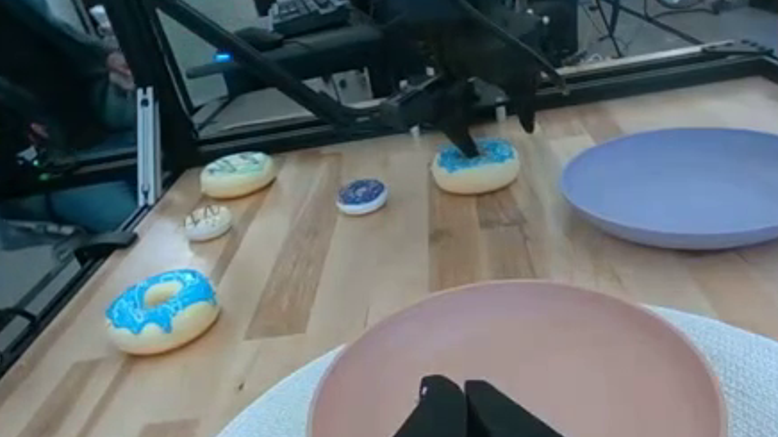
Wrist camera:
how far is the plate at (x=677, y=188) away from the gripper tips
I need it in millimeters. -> The plate at (x=677, y=188) lies roughly 441 mm from the fingertips.
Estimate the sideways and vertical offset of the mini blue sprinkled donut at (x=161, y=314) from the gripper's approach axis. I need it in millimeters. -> In the end effector's frame, pointing the fingers straight at the mini blue sprinkled donut at (x=161, y=314) calls for a shift of 179 mm to the left and 93 mm down.
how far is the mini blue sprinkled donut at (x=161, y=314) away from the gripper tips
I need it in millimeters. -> The mini blue sprinkled donut at (x=161, y=314) lies roughly 344 mm from the fingertips.
